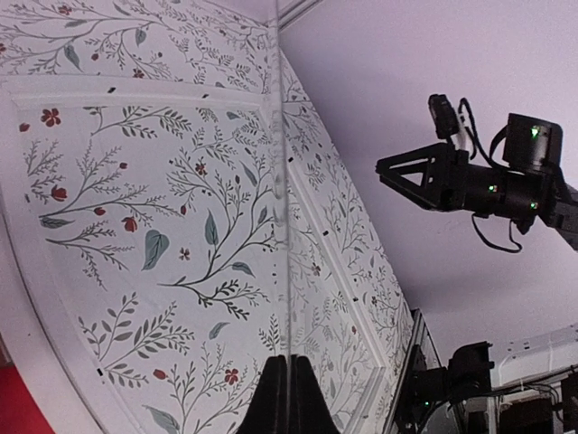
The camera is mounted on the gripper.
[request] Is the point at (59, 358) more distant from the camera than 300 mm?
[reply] No
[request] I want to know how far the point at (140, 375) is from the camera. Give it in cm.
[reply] Around 16.0 cm.
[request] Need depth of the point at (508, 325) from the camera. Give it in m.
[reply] It's roughly 0.548 m from the lens.
